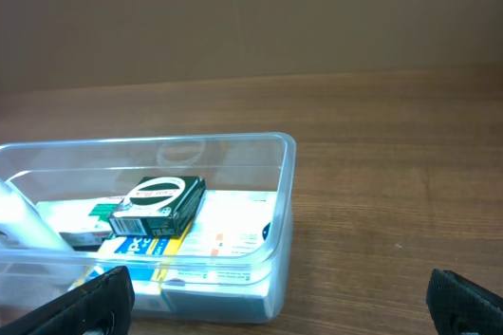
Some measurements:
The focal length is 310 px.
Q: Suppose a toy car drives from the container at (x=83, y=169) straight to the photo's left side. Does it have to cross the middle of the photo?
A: No.
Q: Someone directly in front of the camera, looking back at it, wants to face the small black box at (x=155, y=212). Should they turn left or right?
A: Right.
